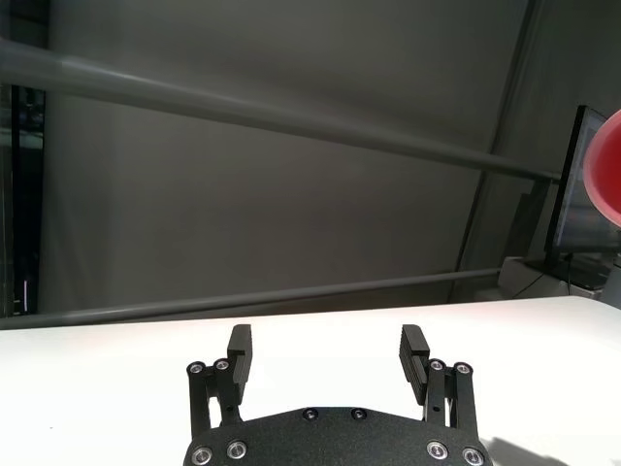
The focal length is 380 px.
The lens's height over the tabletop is 207 millimeters.
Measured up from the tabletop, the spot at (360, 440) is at 131 millimeters.
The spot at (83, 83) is 211 millimeters above the tabletop.
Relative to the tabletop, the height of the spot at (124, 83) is 221 millimeters.
